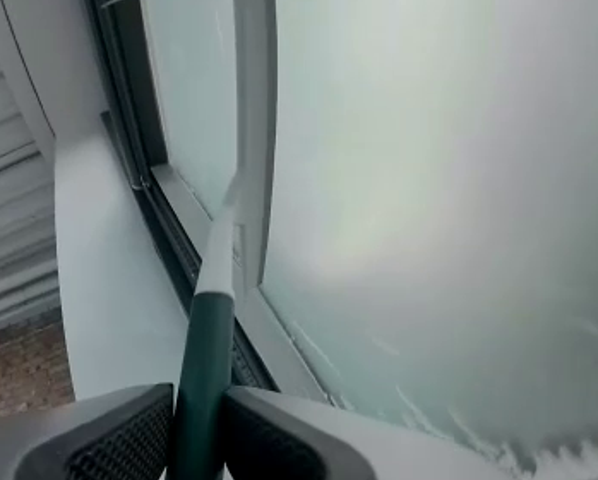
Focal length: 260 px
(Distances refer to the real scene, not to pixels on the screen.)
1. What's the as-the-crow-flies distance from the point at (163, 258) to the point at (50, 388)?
59.9 inches
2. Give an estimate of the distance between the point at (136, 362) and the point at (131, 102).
20.4 inches
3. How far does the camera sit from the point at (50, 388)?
36.1 inches
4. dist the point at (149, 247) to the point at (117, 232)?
4.3 inches
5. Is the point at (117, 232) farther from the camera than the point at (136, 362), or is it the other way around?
the point at (117, 232)
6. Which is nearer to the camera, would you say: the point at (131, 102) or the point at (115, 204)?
the point at (131, 102)
